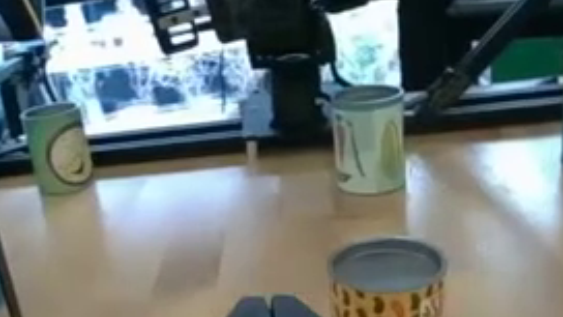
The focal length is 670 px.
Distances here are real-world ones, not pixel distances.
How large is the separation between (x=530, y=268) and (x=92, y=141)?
0.537m

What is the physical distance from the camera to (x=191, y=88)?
3198 mm

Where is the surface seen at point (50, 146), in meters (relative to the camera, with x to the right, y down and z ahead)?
(-0.243, -0.013, 0.681)

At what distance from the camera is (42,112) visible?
0.703 m

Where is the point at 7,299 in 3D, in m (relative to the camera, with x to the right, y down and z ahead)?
(-0.141, 0.072, 0.324)

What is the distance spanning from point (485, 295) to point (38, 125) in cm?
46.5

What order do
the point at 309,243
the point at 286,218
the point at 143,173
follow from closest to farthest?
the point at 309,243, the point at 286,218, the point at 143,173

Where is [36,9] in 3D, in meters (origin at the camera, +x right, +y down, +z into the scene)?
(-1.123, -0.678, 2.991)

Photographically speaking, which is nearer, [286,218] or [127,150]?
[286,218]

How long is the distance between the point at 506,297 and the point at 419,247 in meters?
0.088

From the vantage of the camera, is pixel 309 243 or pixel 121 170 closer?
pixel 309 243

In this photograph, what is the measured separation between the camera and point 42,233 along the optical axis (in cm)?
60.1

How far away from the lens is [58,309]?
46.4 cm

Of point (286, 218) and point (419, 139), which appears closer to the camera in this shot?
point (286, 218)

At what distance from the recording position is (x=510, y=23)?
0.730 meters

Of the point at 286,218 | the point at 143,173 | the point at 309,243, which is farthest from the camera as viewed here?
the point at 143,173

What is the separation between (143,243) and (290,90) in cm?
26.1

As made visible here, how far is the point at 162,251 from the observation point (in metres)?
0.540

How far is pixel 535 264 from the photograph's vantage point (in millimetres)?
474

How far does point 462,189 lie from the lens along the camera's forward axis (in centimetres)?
60.6

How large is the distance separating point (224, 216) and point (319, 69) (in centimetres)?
22.3

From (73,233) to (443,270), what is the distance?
1.180 ft

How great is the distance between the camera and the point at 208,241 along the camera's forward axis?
0.554 meters
